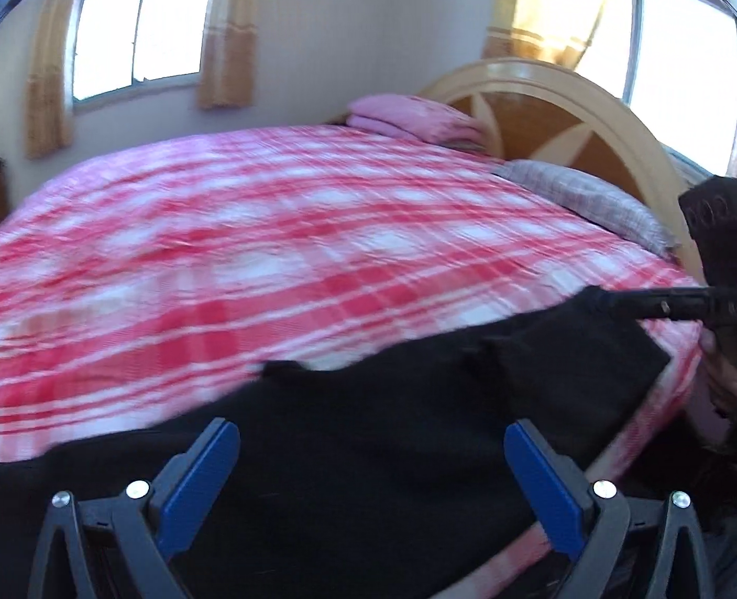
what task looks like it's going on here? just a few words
folding or spreading a black garment
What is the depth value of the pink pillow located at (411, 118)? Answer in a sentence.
By my estimate, the pink pillow located at (411, 118) is 120.5 cm from the camera.
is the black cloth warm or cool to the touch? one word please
unknown
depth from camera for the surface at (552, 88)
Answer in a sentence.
The camera depth at the surface at (552, 88) is 97.0 cm.
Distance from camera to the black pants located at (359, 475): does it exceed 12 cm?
yes
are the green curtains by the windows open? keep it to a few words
they're open, but tan, not green
